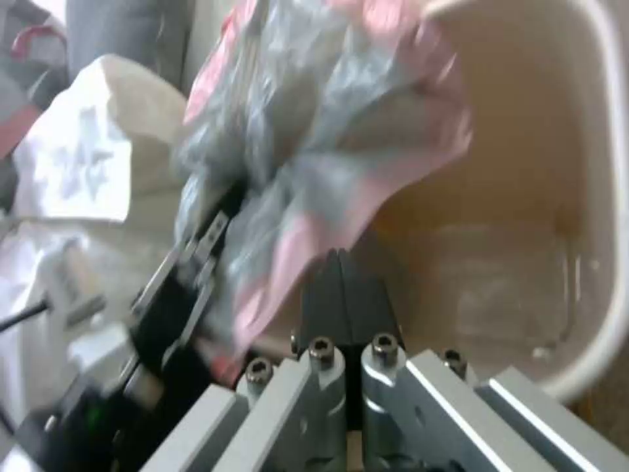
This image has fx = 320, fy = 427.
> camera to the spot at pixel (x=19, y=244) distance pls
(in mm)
401 millimeters.
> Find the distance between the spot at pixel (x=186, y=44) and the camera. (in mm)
646 millimeters.
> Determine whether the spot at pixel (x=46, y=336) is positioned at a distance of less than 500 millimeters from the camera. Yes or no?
Yes.
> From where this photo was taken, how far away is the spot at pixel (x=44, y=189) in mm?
395 millimeters.
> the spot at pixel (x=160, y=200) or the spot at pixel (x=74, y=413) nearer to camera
The spot at pixel (x=74, y=413).
